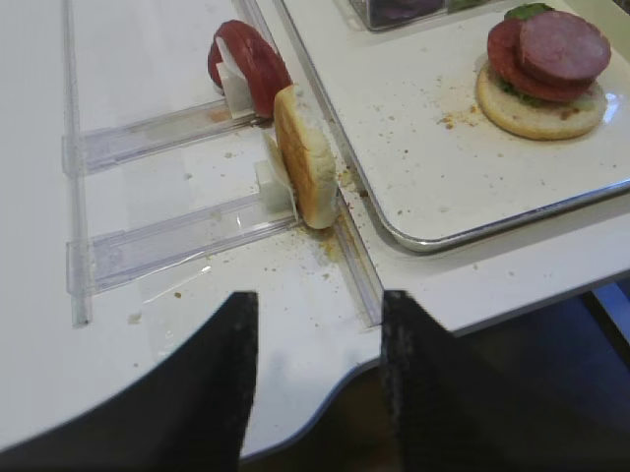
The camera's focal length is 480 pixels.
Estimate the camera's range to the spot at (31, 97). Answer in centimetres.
39.3cm.
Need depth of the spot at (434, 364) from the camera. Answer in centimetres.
Its depth is about 8.2cm.
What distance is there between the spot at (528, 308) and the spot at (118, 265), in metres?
~0.249m
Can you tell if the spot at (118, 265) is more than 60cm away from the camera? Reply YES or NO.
NO
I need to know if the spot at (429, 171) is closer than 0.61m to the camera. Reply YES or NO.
YES
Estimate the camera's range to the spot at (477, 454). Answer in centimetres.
About 5.9cm from the camera.
